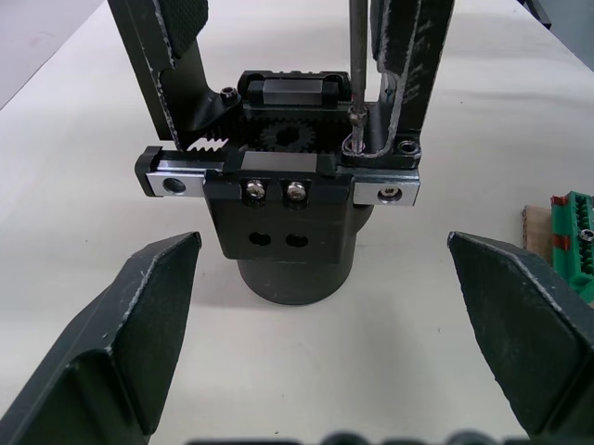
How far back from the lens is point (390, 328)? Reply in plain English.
In this image, the depth of point (390, 328) is roughly 12.1 cm.
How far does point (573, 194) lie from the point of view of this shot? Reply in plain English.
Looking through the camera, point (573, 194) is about 13.9 cm away.
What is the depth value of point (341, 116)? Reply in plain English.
Along the camera's viewing axis, point (341, 116) is 10.0 cm out.
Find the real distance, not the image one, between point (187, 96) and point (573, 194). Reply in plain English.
Point (187, 96) and point (573, 194) sit about 14.4 cm from each other.
